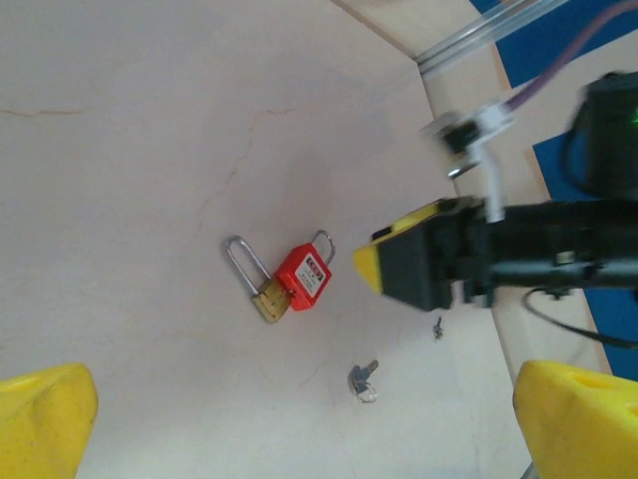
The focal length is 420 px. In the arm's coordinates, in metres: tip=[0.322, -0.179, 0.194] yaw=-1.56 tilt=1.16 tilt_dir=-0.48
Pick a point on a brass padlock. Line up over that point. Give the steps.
Brass padlock: pixel (270, 297)
Where the gripper would land: (36, 423)
Gap right in the image ≈ 0.138 m
Gap up in the image ≈ 0.094 m
Image right, in the arm's axes = (cos(yaw), sin(yaw)) = (cos(-1.56), sin(-1.56)) = (0.011, -1.000)
Image up, in the arm's axes = (-sin(yaw), cos(yaw)) = (1.000, 0.011)
Move = gap right × image right + gap up × image up = 0.138 × (0.011, -1.000) + 0.094 × (1.000, 0.011) = (0.096, -0.137) m
New position = tip + move = (0.322, -0.179) + (0.096, -0.137) = (0.418, -0.316) m
Distance to move = √(0.096² + (-0.137)²) = 0.167 m
Lined up to begin with (within 0.02 m)? 0.167 ≥ 0.02, so no
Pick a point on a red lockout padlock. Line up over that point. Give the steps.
Red lockout padlock: pixel (304, 274)
Where the gripper would land: (36, 423)
Gap right in the image ≈ 0.164 m
Gap up in the image ≈ 0.118 m
Image right, in the arm's axes = (cos(yaw), sin(yaw)) = (cos(-1.56), sin(-1.56)) = (0.011, -1.000)
Image up, in the arm's axes = (-sin(yaw), cos(yaw)) = (1.000, 0.011)
Move = gap right × image right + gap up × image up = 0.164 × (0.011, -1.000) + 0.118 × (1.000, 0.011) = (0.120, -0.163) m
New position = tip + move = (0.322, -0.179) + (0.120, -0.163) = (0.442, -0.342) m
Distance to move = √(0.120² + (-0.163)²) = 0.202 m
Lined up to begin with (within 0.02 m)? 0.202 ≥ 0.02, so no
